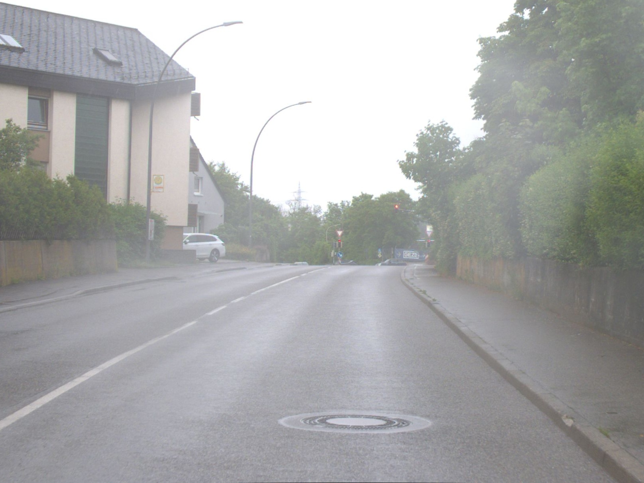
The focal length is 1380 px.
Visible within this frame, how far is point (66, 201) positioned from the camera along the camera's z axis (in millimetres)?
37210

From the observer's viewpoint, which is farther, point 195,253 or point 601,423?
point 195,253

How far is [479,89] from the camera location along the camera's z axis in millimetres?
43484

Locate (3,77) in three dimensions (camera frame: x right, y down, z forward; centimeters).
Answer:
(-1266, -648, 5504)

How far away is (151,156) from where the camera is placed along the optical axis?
6363cm

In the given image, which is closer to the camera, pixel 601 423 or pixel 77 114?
pixel 601 423

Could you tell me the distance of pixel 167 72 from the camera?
2502 inches

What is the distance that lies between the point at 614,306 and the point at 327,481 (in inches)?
414

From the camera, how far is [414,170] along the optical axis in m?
45.0

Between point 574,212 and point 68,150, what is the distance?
40.3m

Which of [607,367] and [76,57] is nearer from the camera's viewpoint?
[607,367]

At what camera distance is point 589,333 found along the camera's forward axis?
18.0 m

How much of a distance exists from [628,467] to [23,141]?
47.1m

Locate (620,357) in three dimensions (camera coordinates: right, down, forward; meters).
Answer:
(3.19, 1.23, 14.67)

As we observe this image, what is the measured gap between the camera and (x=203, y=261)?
63.6 metres

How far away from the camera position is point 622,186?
15893mm

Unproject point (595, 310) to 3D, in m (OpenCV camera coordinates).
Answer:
(3.88, 0.97, 19.53)

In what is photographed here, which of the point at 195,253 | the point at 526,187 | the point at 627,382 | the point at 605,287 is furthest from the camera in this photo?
the point at 195,253

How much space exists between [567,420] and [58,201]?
1103 inches

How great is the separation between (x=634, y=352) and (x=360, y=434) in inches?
239

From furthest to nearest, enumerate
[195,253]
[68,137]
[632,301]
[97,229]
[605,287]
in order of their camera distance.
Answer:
[195,253] → [68,137] → [97,229] → [605,287] → [632,301]

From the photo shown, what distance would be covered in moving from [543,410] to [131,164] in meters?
50.7

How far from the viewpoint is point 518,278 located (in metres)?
29.4
